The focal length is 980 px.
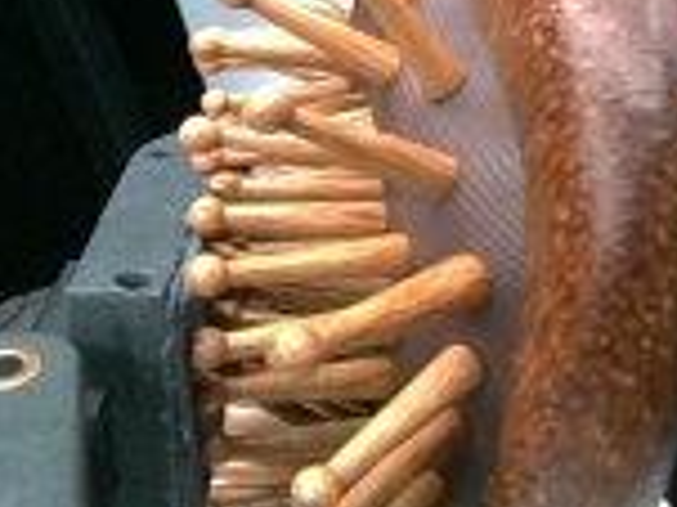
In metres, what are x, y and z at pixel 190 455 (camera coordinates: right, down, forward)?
(-0.013, 0.017, 0.086)

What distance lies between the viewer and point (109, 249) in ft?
0.286

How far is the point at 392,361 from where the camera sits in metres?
0.089

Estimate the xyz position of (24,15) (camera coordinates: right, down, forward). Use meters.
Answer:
(-0.493, -0.373, 1.490)

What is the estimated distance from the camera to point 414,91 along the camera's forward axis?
0.092m

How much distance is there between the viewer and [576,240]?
6.6cm

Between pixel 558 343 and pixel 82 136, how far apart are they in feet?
4.972

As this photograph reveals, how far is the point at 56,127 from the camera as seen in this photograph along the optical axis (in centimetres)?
158.9

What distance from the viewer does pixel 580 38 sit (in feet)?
0.223

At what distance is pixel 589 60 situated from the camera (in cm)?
6.7

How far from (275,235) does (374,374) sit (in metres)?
0.016

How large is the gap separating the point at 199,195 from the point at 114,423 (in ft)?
0.082

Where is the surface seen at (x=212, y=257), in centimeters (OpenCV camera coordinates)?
(-1.1, 0.0, 8.8)

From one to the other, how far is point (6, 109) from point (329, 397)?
1.542 m

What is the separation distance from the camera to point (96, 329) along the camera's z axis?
0.267 ft

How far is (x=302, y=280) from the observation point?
0.295 ft
